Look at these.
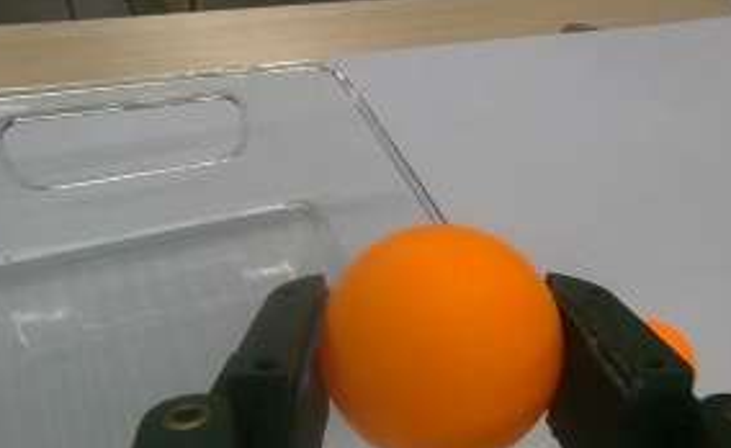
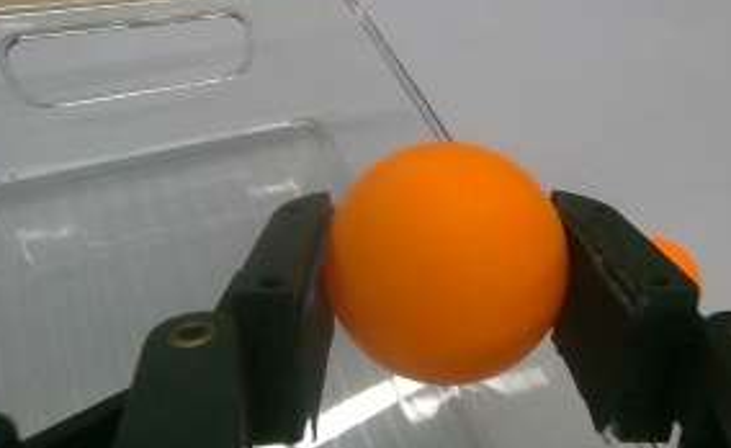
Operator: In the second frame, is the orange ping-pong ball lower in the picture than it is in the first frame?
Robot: no
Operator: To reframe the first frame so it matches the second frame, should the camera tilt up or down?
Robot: down
